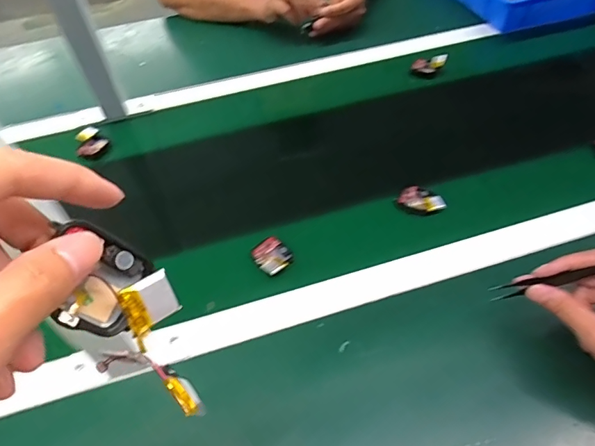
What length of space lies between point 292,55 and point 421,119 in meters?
0.31

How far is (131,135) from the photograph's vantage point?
0.73 m

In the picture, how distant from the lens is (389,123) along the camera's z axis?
104.5 cm

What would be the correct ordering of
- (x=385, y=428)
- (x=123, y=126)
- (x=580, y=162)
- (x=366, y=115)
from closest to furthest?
(x=580, y=162) < (x=385, y=428) < (x=123, y=126) < (x=366, y=115)

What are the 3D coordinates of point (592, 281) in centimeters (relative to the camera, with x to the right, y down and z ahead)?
(25.5, 5.1, 38.2)

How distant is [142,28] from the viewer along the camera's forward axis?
0.93 metres

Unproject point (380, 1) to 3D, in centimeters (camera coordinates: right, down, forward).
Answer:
(18.6, -49.5, 99.8)

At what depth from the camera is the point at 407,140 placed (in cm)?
105.2

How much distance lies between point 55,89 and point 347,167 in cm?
70.6

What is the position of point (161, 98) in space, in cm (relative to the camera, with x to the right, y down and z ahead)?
(-22.0, -20.2, 72.9)

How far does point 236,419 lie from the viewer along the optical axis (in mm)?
621

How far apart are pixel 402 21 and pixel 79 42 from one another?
0.64m

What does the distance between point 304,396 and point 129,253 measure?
1.587 feet

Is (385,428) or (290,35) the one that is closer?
(385,428)

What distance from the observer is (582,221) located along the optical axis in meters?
0.59

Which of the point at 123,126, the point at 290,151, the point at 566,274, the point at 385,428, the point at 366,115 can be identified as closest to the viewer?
the point at 566,274

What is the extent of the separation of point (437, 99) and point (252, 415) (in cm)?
66.4

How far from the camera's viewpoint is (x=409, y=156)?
1.09 metres

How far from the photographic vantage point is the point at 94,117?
0.71 meters

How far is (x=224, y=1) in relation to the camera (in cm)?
86.4

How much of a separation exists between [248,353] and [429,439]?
0.866 ft

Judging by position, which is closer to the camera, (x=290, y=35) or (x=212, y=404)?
(x=212, y=404)

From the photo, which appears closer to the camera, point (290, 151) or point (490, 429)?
point (490, 429)
